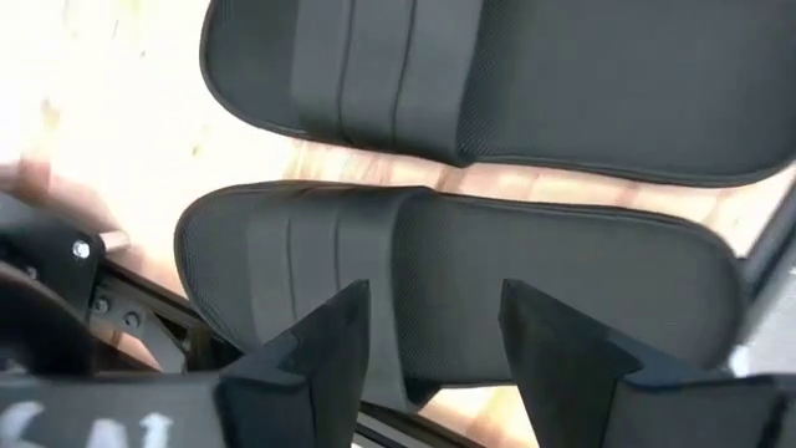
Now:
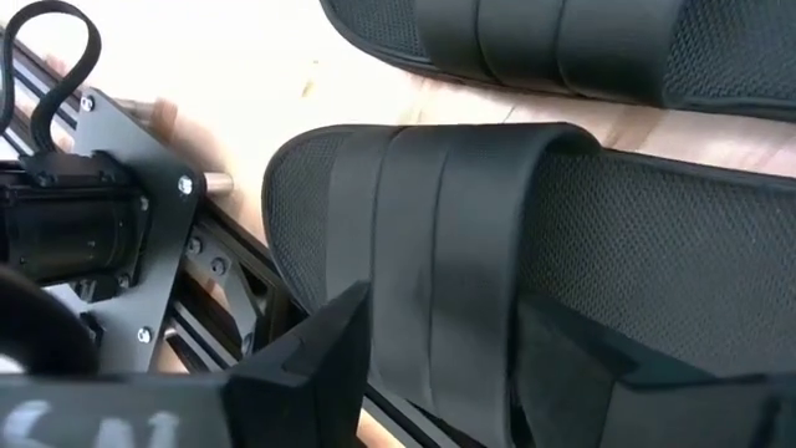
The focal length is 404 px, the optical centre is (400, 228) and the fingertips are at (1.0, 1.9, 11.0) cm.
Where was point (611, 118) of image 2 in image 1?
[438, 166]
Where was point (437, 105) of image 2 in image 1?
[315, 160]
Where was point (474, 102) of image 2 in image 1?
[344, 158]
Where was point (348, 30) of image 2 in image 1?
[234, 108]
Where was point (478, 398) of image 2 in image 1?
[382, 373]
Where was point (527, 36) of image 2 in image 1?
[375, 123]
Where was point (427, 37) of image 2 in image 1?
[303, 118]
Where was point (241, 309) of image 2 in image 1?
[165, 352]
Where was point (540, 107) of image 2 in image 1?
[390, 161]
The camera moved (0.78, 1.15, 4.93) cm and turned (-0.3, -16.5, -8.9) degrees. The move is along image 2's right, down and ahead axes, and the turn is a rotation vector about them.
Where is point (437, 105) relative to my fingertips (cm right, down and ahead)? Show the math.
Same point in image 1: (315, 160)
Lens distortion: small
Without the rotation = (315, 160) rotated by (0.3, 16.5, 8.9) degrees = (444, 156)
Parallax in y = 156 - 105 = 51 px
Pixels from centre = 156 - 228 = -72 px
Depth = (focal length * move down - pixels from centre * move ahead) / parallax = (404 * 1.15 - (-72) * 4.93) / 51 = (464.6 - (-354.96)) / 51 = 819.56 / 51 = 16.1 cm
Right of the camera = (x - centre x) * depth / focal length = (437 - 400) * 16.1 / 404 = 1.5 cm
Down from the camera = (y - centre y) * depth / focal length = (105 - 228) * 16.1 / 404 = -4.9 cm
Offset = (right, down, depth) - fingertips = (1.5, -4.9, 16.1) - (1.0, 1.9, 11.0) = (0.5, -6.8, 5.1) cm
Between the fingers? no
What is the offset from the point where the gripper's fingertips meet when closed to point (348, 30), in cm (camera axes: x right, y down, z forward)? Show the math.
Same point in image 1: (234, 108)
Lens distortion: small
Without the rotation = (234, 108) rotated by (0.3, 16.5, 8.9) degrees = (377, 99)
Parallax in y = 99 - 30 = 69 px
Pixels from centre = 99 - 228 = -129 px
Depth = (focal length * move down - pixels from centre * move ahead) / parallax = (404 * 1.15 - (-129) * 4.93) / 69 = (464.6 - (-635.97)) / 69 = 1100.57 / 69 = 16.0 cm
Right of the camera = (x - centre x) * depth / focal length = (348 - 400) * 16.0 / 404 = -2.1 cm
Down from the camera = (y - centre y) * depth / focal length = (30 - 228) * 16.0 / 404 = -7.8 cm
Offset = (right, down, depth) - fingertips = (-2.1, -7.8, 16.0) - (1.0, 1.9, 11.0) = (-3.1, -9.7, 5.0) cm
Between the fingers? no
